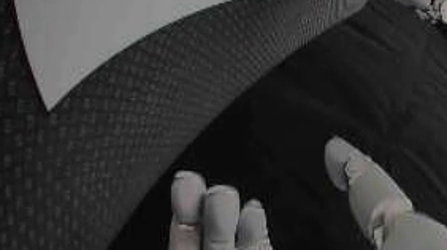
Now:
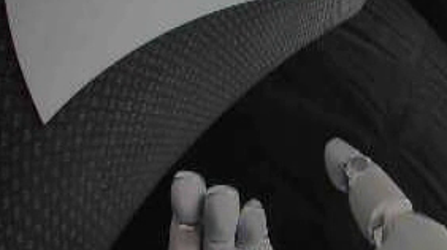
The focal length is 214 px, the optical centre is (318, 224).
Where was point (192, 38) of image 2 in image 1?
[198, 30]
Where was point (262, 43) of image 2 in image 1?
[267, 37]
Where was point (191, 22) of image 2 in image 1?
[197, 13]
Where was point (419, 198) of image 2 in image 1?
[420, 196]
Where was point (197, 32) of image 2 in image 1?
[203, 23]
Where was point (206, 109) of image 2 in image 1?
[211, 102]
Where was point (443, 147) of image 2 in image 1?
[445, 146]
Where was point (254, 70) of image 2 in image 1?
[258, 64]
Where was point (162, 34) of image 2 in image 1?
[168, 24]
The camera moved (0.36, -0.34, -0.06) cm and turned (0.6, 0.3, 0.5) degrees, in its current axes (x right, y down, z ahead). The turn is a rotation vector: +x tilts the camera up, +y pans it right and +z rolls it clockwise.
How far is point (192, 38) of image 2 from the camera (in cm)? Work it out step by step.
In image 1: (198, 30)
Lens distortion: too large to triangulate
Depth ~ 14.4 cm
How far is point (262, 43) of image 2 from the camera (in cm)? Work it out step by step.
In image 1: (267, 37)
Lens distortion: too large to triangulate
Depth ~ 25.5 cm
